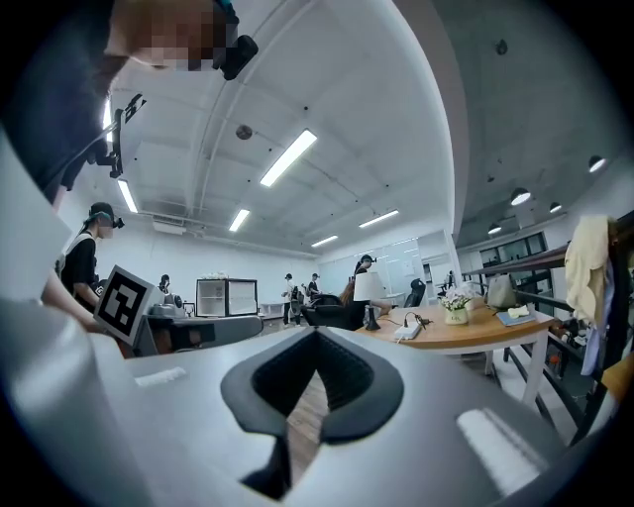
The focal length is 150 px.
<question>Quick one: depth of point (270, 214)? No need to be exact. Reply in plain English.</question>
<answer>About 4.8 m.</answer>
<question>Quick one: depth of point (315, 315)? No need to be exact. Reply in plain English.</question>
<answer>About 1.1 m.</answer>
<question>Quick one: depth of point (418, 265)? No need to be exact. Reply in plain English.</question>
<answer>About 3.9 m.</answer>
